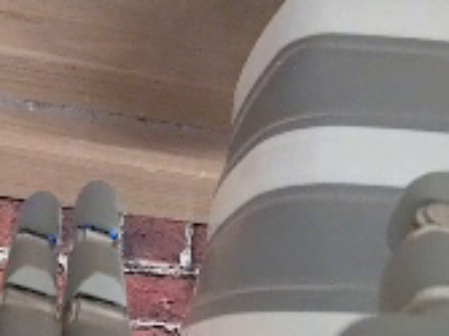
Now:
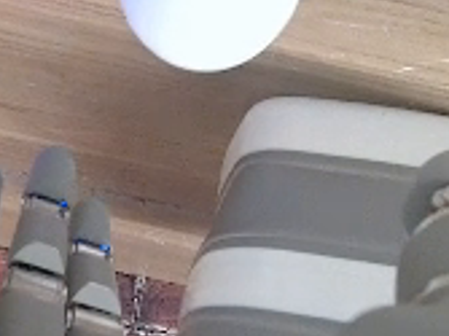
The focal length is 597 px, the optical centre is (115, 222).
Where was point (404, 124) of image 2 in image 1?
[438, 4]
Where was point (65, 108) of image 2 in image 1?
[87, 15]
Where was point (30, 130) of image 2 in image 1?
[42, 45]
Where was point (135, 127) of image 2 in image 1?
[157, 33]
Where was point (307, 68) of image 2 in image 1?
out of view
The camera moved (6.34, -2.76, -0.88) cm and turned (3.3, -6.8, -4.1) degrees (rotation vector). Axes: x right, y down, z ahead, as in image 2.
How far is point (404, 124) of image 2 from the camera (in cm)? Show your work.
Same point in image 1: (438, 4)
Lens distortion: small, but non-square pixels can throw off triangulation
Estimated depth ~ 29.2 cm
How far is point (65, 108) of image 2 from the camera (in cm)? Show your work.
Same point in image 1: (87, 15)
Lens distortion: small, but non-square pixels can throw off triangulation
Estimated depth ~ 36.8 cm
